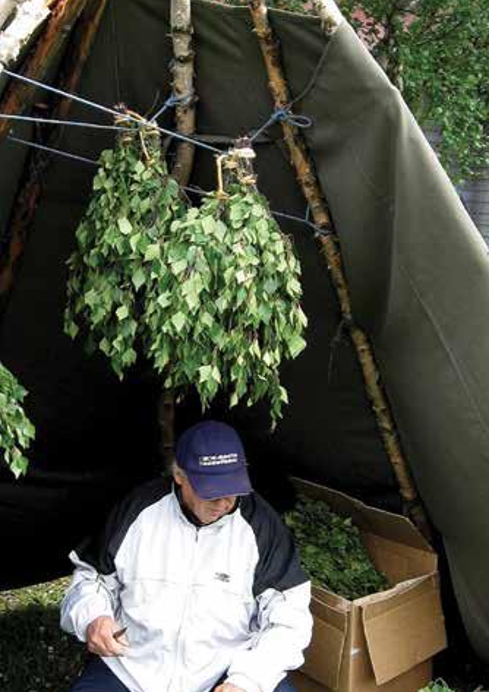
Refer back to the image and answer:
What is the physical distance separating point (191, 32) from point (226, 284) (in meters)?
0.84

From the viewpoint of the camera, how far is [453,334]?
3.40 meters

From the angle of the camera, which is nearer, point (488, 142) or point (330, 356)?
point (330, 356)

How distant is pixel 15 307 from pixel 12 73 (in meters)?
1.14

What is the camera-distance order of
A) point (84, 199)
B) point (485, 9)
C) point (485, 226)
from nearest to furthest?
point (84, 199) < point (485, 9) < point (485, 226)

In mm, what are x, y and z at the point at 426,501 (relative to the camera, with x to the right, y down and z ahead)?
(603, 513, 3905)

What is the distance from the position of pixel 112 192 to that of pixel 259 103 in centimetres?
53

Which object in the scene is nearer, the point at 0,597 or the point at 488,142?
the point at 0,597

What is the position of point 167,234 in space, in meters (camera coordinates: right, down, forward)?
(-0.22, -0.31, 3.39)

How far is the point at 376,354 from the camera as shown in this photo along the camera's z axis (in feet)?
12.5

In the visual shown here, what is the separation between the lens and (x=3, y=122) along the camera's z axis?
11.7 feet

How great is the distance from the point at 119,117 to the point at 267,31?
496 mm

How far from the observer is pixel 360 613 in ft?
12.3

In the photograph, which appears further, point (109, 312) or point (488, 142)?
point (488, 142)

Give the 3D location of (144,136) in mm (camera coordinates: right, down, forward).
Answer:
(-293, -611, 3562)

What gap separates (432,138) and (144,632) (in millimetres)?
13722

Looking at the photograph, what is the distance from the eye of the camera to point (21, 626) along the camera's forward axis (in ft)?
16.8

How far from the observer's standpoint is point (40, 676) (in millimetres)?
4676

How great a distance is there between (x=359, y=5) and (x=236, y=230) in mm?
7994

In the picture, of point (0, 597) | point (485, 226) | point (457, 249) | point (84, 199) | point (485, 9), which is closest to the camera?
point (457, 249)

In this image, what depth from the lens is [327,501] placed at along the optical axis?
4.81 metres

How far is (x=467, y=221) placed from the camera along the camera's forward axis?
131 inches

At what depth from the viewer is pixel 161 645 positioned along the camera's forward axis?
350cm
